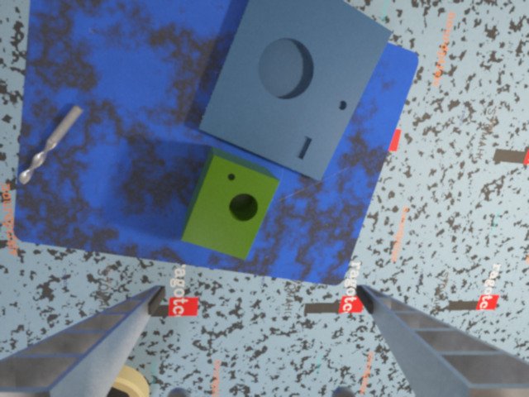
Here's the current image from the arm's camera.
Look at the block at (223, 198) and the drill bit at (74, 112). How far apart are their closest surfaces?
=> 111 mm
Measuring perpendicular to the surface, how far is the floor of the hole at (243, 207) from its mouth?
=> 28 mm
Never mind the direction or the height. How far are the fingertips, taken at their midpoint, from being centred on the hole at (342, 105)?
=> 137 mm
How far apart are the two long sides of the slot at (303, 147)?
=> 8 mm
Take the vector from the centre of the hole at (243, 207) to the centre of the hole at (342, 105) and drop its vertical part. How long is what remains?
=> 130 mm
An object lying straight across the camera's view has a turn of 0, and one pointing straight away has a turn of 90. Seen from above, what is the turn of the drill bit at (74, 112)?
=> 48°
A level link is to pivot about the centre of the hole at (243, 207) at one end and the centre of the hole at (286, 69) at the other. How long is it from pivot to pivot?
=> 121 mm
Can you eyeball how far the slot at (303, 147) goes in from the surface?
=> 4 mm
